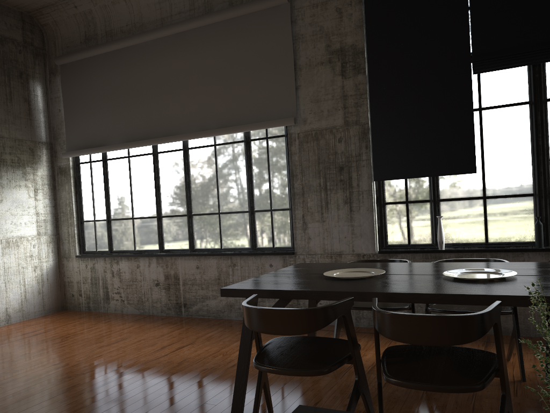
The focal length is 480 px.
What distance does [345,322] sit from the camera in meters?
3.14

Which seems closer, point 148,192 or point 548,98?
point 548,98

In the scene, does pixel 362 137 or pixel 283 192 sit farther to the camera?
pixel 283 192

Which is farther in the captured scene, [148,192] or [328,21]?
[148,192]

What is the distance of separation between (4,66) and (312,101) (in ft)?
17.3

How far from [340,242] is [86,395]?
3.50 metres

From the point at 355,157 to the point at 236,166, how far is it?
6.10 feet

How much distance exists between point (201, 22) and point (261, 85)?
1.35 m

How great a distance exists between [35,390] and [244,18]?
17.4 ft

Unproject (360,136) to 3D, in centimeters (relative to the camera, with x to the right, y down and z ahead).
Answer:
(110, -109, 612)

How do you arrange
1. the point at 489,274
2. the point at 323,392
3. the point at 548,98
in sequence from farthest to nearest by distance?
the point at 548,98 → the point at 323,392 → the point at 489,274

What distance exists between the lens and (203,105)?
7119 mm

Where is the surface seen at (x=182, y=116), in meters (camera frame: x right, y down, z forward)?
(-1.42, -1.61, 7.30)

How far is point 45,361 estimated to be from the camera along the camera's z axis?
18.2 ft

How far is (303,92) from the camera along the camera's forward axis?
6.44m

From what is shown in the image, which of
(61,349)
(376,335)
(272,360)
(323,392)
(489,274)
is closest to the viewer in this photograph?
(376,335)

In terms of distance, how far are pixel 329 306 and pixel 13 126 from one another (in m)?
7.18

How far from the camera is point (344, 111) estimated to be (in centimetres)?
620

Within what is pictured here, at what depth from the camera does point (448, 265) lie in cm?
432

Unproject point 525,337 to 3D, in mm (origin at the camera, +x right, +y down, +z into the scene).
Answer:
(2812, 1301, 5343)

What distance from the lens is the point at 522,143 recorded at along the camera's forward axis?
5405 millimetres

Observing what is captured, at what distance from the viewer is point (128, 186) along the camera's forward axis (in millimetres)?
8030

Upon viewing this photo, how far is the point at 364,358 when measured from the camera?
4954 millimetres
